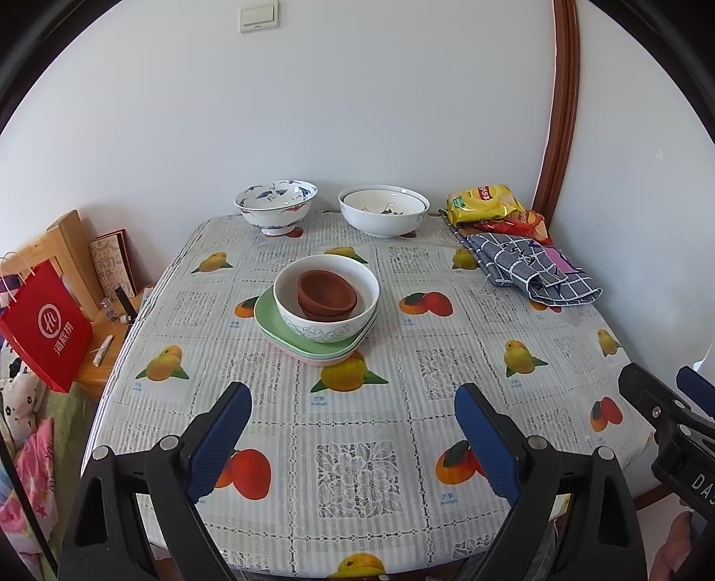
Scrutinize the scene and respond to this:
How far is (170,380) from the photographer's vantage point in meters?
0.29

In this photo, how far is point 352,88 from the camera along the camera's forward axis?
1.561ft

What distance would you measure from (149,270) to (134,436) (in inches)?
26.73

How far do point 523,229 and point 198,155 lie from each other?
816 mm

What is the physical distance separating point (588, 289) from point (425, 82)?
58.7cm

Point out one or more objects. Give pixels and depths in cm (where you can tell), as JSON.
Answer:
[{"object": "folded grey checked cloth", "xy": [532, 264]}, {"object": "white patterned bowl", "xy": [317, 328], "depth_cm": 28.1}, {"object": "red paper bag", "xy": [45, 326]}, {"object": "wooden chair", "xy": [67, 250]}, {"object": "table", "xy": [447, 371], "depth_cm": 32.1}, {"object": "large white bowl", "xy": [383, 215], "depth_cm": 48.3}]

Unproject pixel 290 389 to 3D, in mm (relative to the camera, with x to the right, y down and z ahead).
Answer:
(-71, 89, 298)

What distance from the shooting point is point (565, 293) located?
1.376 ft

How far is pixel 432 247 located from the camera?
1.736 ft

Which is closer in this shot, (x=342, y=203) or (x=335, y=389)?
(x=335, y=389)

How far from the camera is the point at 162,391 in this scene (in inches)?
10.81

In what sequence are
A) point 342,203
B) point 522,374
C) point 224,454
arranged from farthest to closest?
point 342,203 > point 522,374 > point 224,454

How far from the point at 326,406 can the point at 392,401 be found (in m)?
0.07

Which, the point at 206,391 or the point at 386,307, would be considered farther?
the point at 386,307

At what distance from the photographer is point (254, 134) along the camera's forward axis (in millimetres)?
523

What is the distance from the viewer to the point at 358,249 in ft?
1.65

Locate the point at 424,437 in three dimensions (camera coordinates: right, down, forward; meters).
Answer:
(0.075, 0.132, 0.260)

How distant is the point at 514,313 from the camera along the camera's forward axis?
0.40 m
